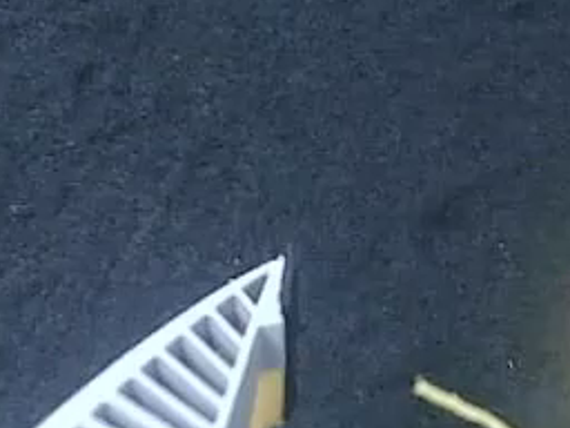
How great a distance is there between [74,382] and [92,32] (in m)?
0.077

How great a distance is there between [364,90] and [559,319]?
63 millimetres

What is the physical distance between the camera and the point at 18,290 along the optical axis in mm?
188

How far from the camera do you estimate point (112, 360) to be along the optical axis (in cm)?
18.2

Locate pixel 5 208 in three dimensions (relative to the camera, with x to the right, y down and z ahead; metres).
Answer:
(-0.051, -0.001, 0.197)

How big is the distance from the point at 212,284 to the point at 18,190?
4.2 centimetres

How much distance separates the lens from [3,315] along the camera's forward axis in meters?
0.186

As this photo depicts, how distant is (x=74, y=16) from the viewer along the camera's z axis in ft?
0.722

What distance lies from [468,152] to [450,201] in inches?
0.49

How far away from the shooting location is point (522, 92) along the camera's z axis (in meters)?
0.211

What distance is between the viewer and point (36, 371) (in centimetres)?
18.1

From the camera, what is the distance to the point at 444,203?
0.197 metres

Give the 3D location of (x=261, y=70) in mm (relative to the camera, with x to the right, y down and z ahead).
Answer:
(-5, -30, 214)

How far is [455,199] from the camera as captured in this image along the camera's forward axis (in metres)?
0.198

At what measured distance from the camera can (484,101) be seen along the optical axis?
8.26 inches

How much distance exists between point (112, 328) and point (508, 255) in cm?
7.4

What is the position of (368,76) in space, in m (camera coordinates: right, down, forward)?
(0.018, -0.029, 0.213)

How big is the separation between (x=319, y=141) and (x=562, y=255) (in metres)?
0.053
